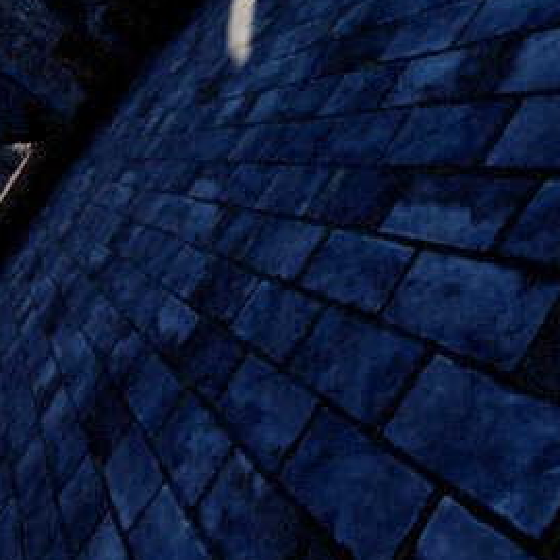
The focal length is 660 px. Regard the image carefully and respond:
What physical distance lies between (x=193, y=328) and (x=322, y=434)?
0.82m

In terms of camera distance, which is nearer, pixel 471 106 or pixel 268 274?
pixel 471 106

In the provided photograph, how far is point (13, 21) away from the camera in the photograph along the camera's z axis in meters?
14.1

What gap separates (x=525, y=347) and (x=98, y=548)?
122 centimetres

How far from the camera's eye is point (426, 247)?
4.49 ft

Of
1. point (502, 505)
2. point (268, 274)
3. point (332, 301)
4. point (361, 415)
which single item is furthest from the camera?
point (268, 274)

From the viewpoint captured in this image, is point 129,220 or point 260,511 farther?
point 129,220

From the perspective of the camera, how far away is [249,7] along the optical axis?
13.5ft

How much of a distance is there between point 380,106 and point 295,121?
52 cm

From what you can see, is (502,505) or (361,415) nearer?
(502,505)

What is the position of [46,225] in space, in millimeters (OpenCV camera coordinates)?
(-2046, -479, 5620)

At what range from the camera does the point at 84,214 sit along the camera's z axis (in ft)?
14.8

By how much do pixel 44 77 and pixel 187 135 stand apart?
1264 cm

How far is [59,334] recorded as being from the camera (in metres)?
3.21

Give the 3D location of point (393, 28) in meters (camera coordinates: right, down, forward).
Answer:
(0.35, -0.81, 2.15)

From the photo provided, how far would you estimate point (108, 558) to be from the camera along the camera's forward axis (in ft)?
5.32

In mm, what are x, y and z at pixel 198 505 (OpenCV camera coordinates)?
(-187, 498, 1463)

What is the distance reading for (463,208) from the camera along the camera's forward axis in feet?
4.43

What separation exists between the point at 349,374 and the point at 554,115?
63cm

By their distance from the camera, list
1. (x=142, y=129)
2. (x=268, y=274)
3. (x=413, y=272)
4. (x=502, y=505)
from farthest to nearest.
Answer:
(x=142, y=129), (x=268, y=274), (x=413, y=272), (x=502, y=505)

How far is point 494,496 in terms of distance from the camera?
0.94 meters

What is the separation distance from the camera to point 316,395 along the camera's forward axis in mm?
1366

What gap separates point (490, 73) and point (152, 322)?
1353 millimetres
